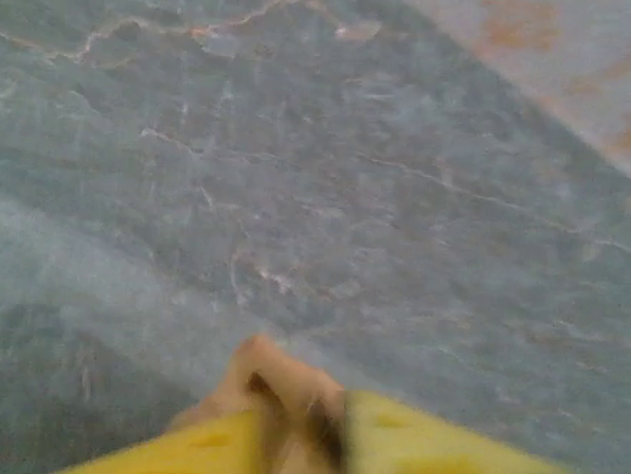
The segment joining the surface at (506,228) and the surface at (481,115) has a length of 8.0 cm.
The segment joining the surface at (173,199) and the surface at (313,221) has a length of 8.1 cm.
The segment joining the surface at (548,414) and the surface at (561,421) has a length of 1.3 cm.
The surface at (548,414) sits 38.4 cm from the camera.
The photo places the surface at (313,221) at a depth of 32.5 cm.
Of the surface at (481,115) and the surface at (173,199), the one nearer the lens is the surface at (173,199).
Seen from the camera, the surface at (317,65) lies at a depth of 34.2 cm.
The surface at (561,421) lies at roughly 38.8 cm from the camera.
